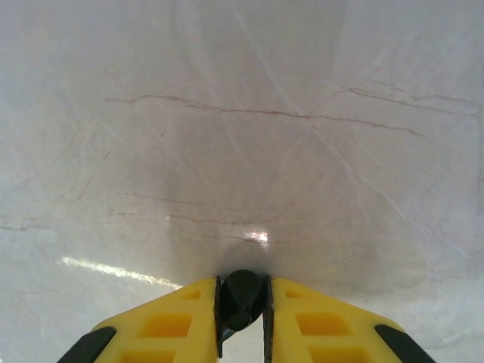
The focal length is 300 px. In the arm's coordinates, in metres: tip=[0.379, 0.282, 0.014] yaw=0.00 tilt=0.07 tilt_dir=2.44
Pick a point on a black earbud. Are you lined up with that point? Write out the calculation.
Black earbud: at (242, 291)
Spot straight below the gripper: (243, 294)
Offset right in the picture ~ 0.000 m
Offset up in the picture ~ 0.007 m
Picture right, in the arm's axes = (cos(yaw), sin(yaw)) = (cos(0.00), sin(0.00)) = (1.000, 0.000)
Picture up, in the arm's axes = (-sin(yaw), cos(yaw)) = (0.000, 1.000)
Move = offset right * picture right + offset up * picture up = 0.000 * (1.000, 0.000) + 0.007 * (0.000, 1.000) = (0.000, 0.007) m
Target = tip + move = (0.379, 0.282) + (0.000, 0.007) = (0.379, 0.289) m
Length of the move = sqrt(0.000**2 + 0.007**2) = 0.007 m
Lined up (within 0.02 m)? 0.007 < 0.02, so yes
